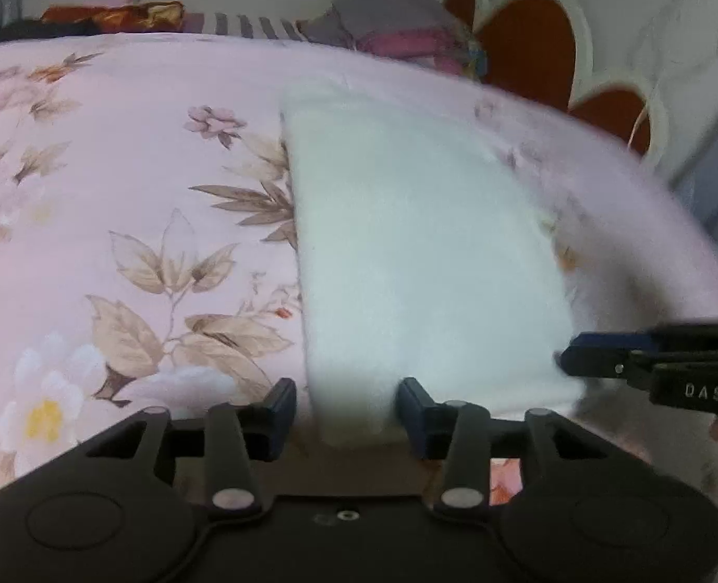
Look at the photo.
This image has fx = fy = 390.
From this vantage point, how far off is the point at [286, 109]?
304 millimeters

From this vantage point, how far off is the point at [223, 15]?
1299 millimeters

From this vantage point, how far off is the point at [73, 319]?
143 millimeters

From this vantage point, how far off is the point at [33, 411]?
112 millimeters

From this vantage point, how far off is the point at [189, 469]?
125 millimeters

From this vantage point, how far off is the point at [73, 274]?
155 millimeters

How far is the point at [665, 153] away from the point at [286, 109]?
1076 millimeters

